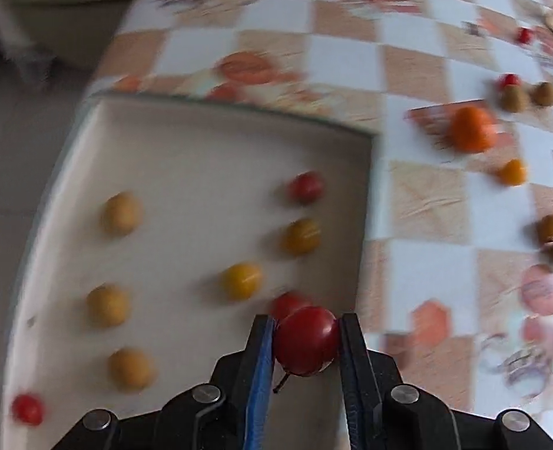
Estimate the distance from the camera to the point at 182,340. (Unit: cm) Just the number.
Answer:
20.9
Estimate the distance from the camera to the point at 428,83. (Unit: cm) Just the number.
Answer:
28.5
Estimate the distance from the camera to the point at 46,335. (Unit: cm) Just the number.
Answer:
20.8
